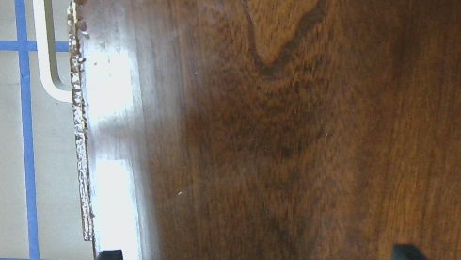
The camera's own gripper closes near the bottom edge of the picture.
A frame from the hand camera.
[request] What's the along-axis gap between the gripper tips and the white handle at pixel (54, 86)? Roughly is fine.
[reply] around 13cm
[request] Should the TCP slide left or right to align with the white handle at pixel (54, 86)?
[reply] left
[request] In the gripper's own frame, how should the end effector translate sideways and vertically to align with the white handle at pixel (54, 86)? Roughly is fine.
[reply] left by 12cm and up by 5cm
